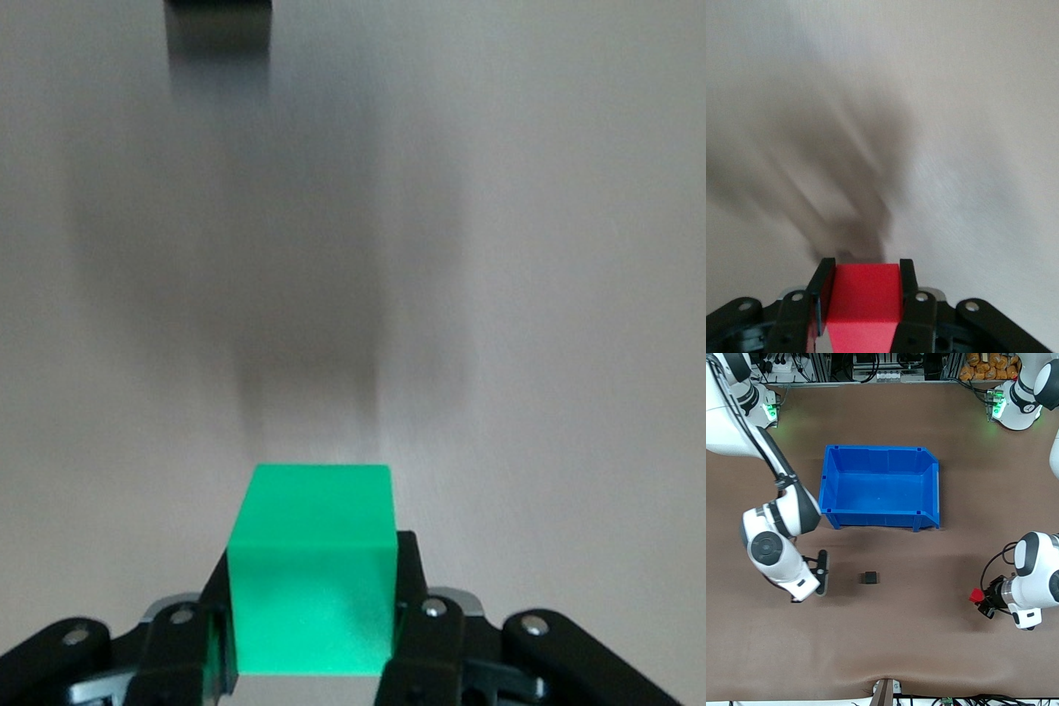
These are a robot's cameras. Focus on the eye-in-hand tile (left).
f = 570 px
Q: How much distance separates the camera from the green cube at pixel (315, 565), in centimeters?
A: The green cube at pixel (315, 565) sits about 11.9 cm away.
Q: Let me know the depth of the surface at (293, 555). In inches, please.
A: Estimated at 4.7 in.
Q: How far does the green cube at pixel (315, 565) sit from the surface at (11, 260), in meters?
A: Estimated: 0.164 m.
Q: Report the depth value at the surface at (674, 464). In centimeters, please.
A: Estimated at 22.0 cm.
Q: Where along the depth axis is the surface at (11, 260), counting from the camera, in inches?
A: The camera is 8.1 in from the surface at (11, 260).
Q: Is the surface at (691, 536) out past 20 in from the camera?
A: No.
